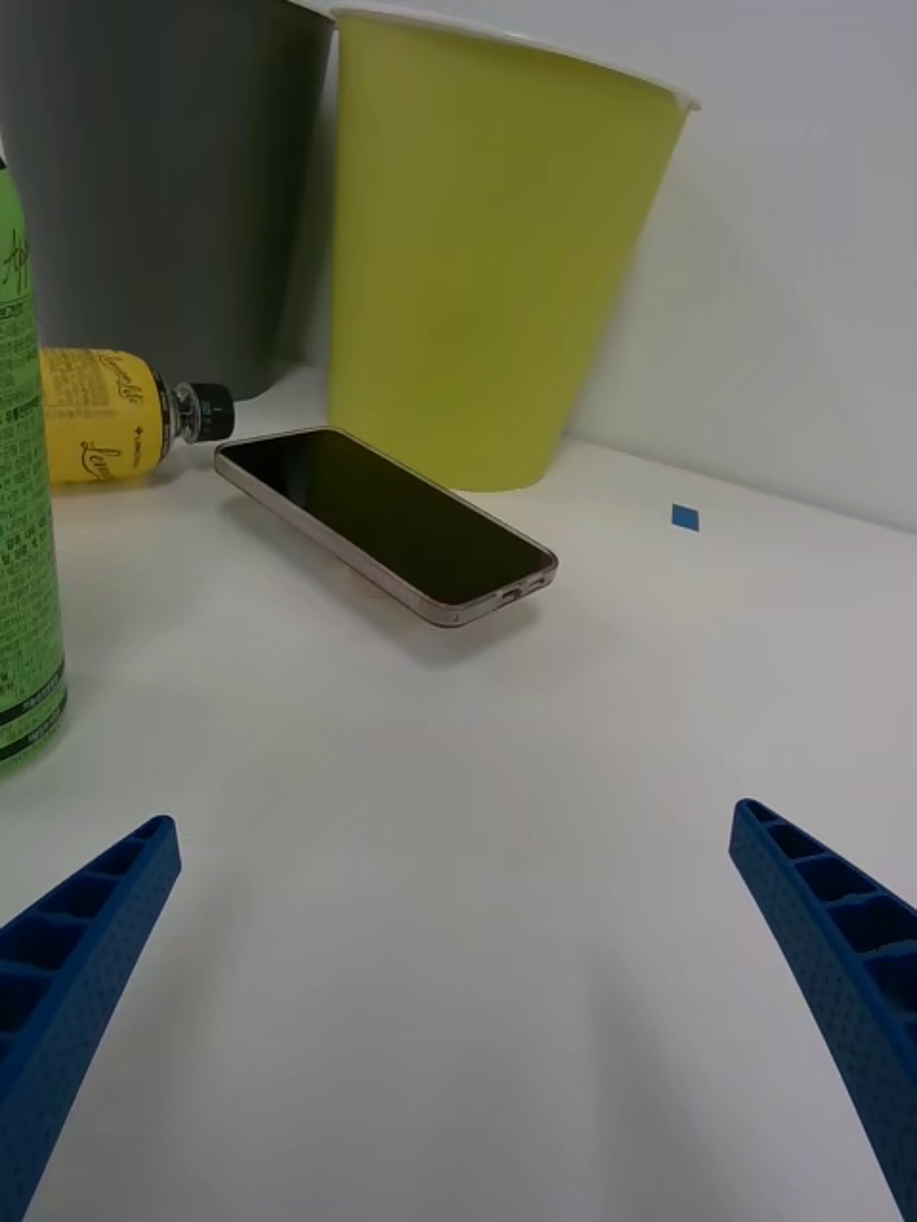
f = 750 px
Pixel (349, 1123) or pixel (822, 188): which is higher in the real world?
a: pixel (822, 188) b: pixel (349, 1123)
a
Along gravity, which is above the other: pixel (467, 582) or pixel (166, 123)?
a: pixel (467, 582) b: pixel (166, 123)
b
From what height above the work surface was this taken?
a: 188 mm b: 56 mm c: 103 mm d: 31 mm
a
